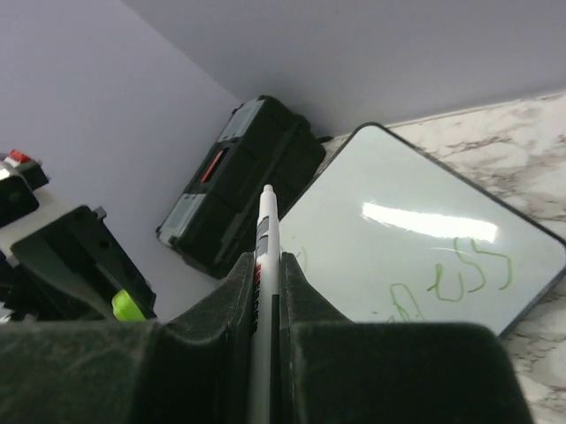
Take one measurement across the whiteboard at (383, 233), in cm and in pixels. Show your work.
Actual size ≈ 29.3 cm
Edge pixels: (310, 187), (518, 318)
Size in the image = √((518 − 310)² + (318 − 187)²) = 246 px
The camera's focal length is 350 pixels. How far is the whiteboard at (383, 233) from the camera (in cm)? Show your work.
Distance = focal length × actual size ÷ size in the image = 350 × 29.3 ÷ 246 = 41.7 cm
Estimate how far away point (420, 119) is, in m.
0.690
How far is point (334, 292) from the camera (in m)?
0.448
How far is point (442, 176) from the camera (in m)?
0.430
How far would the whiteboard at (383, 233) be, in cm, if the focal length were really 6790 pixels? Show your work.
Distance = focal length × actual size ÷ size in the image = 6790 × 29.3 ÷ 246 = 808.7 cm
